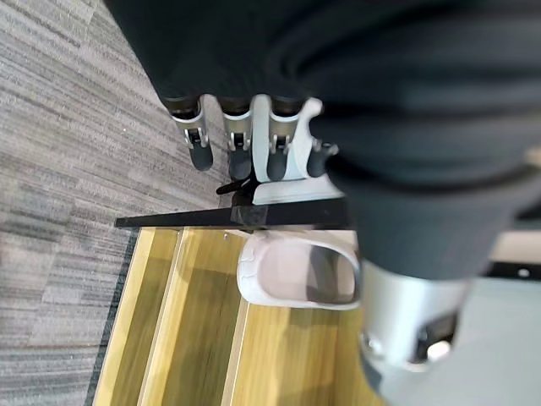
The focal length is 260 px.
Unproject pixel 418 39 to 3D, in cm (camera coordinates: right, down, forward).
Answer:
(2.1, -2.7, 3.8)

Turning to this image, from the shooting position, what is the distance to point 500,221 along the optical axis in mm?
54

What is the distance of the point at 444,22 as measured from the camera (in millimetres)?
36

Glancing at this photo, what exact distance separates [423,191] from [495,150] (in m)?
0.01

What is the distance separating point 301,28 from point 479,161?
40 mm

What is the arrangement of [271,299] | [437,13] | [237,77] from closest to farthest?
[437,13] < [237,77] < [271,299]

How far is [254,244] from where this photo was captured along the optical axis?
22.1cm

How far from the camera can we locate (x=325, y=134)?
0.198 feet

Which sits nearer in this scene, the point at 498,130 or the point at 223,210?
the point at 498,130

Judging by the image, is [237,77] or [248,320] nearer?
[237,77]

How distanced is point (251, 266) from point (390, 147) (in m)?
0.17

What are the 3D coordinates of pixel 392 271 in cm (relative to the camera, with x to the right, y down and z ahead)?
(3.0, 1.3, 6.7)

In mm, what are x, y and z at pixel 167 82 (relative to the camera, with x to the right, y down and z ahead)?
(-32, -40, 77)

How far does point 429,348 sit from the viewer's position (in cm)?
7.6

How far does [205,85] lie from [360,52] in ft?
0.15

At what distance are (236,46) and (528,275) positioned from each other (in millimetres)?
357

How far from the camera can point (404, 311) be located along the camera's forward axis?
0.233 ft

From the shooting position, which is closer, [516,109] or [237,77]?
[516,109]

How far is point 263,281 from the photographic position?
0.21 meters

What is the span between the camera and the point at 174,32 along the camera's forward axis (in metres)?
0.06

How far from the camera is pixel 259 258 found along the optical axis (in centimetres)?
21.4

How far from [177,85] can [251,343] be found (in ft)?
0.73

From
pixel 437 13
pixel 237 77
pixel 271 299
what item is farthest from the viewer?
pixel 271 299
